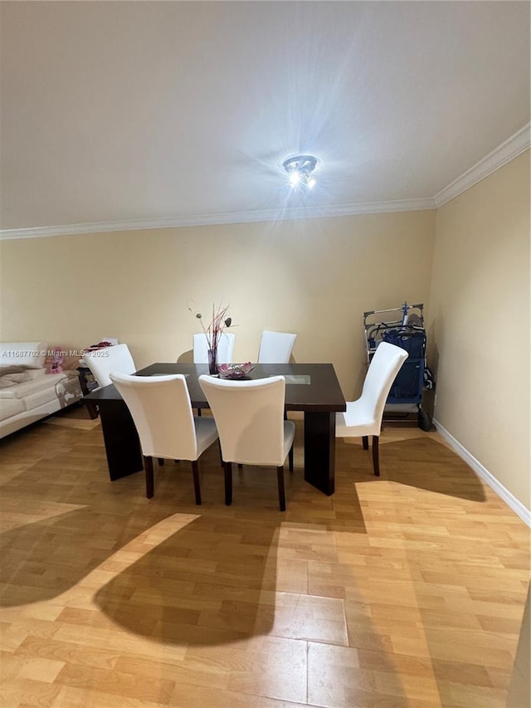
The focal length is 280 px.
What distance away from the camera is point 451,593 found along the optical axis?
4.33ft

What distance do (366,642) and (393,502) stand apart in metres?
0.89

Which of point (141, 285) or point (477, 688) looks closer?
point (477, 688)

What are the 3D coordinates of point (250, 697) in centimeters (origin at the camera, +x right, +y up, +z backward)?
(-5, -122, -99)

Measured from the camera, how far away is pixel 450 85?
4.19 ft

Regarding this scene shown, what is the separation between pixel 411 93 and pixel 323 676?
2510mm

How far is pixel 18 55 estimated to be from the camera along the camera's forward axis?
107 cm

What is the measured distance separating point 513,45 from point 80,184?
109 inches

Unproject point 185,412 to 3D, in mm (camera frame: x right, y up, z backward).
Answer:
(-493, -363, -1709)

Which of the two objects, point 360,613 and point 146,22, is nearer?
point 146,22

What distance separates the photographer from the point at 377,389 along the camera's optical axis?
2004 millimetres

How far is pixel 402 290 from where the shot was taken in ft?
10.0

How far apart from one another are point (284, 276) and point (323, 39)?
2.19 m

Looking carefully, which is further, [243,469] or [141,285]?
[141,285]

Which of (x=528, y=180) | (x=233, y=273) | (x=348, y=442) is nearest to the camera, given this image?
(x=528, y=180)

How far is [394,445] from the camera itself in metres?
2.60

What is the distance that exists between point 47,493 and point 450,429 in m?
3.42

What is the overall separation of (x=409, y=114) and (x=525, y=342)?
149cm

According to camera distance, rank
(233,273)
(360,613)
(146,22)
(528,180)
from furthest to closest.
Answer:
(233,273), (528,180), (360,613), (146,22)

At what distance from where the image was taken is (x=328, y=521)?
175 cm

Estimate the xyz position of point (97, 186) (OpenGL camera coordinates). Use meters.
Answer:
(-1.41, 1.41, -2.34)

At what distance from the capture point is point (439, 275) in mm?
2816

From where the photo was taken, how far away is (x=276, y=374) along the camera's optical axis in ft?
7.63
